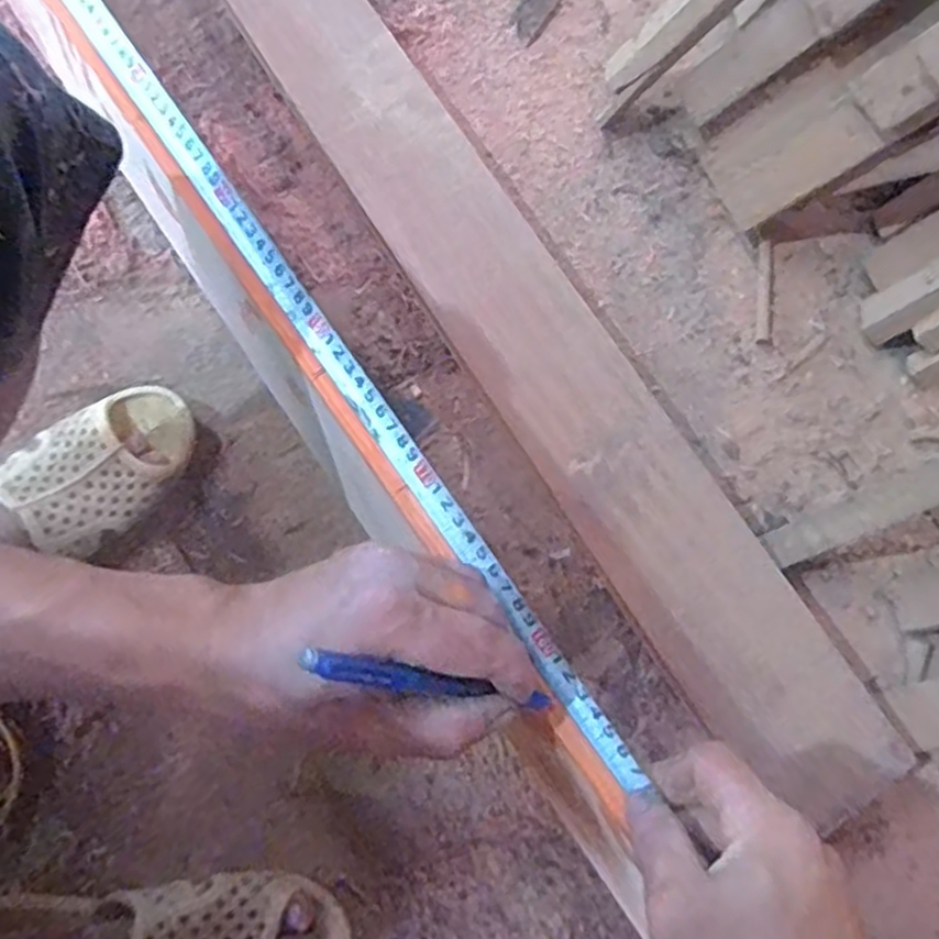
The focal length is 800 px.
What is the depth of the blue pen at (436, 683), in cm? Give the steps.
Edge pixels: (299, 659), (546, 708)
True size across the line of sight ≈ 10.0 cm
Size in pixels = √((546 − 299)² + (708 − 659)²) = 252 px
Depth = focal length × true size / size in pixels = 800 × 10.0 / 252 = 31.7 cm
